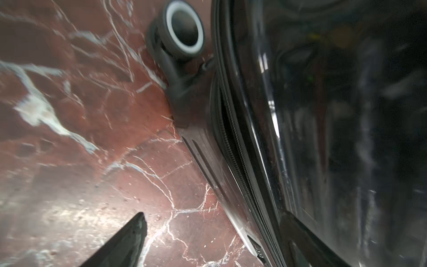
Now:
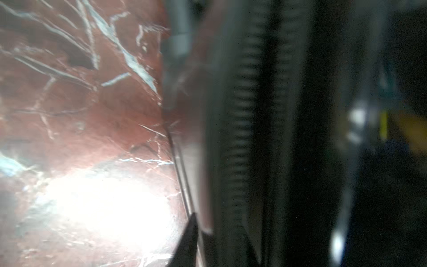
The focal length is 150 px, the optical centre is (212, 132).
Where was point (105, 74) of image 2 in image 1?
[137, 84]
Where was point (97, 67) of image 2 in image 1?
[133, 81]
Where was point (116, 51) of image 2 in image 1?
[142, 69]
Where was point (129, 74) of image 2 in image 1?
[151, 83]
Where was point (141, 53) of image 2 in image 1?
[157, 69]
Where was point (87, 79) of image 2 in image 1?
[127, 88]
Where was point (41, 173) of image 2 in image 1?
[106, 151]
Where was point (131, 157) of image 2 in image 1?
[158, 138]
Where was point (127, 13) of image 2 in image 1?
[145, 45]
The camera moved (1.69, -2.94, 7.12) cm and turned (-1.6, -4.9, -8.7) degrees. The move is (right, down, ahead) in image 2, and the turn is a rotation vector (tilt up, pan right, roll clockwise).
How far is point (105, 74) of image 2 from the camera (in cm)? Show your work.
Same point in image 1: (137, 84)
Lens distortion: small
With the camera's turn undone = (137, 84) rotated by (1.6, 4.9, 8.7) degrees = (160, 72)
Disparity in x = 160 - 105 = 55 px
Pixels from centre = 160 - 212 = -52 px
Depth = (focal length * move right - pixels from centre * move ahead) / disparity = (150 * 1.69 - (-52) * 7.12) / 55 = (253.5 - (-370.24)) / 55 = 623.74 / 55 = 11.3 cm
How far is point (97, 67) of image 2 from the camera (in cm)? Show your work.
Same point in image 1: (133, 81)
Lens distortion: small
With the camera's turn undone = (133, 81) rotated by (1.6, 4.9, 8.7) degrees = (156, 68)
Disparity in x = 156 - 97 = 59 px
Pixels from centre = 156 - 212 = -56 px
Depth = (focal length * move right - pixels from centre * move ahead) / disparity = (150 * 1.69 - (-56) * 7.12) / 59 = (253.5 - (-398.72)) / 59 = 652.22 / 59 = 11.1 cm
